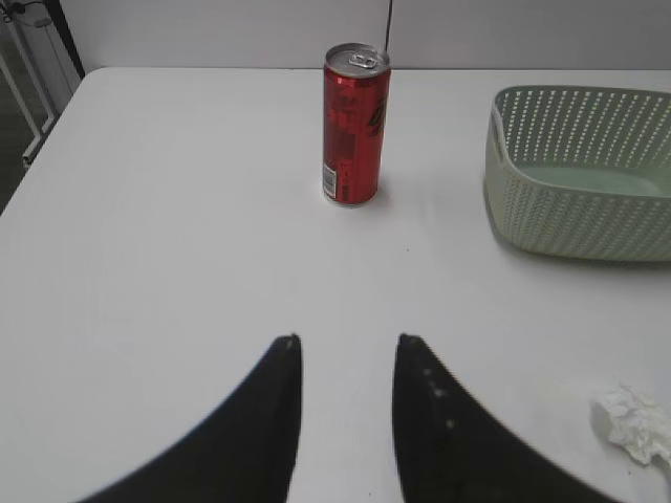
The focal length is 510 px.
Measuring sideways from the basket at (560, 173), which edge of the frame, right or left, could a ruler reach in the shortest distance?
right
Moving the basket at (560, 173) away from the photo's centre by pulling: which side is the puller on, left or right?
right
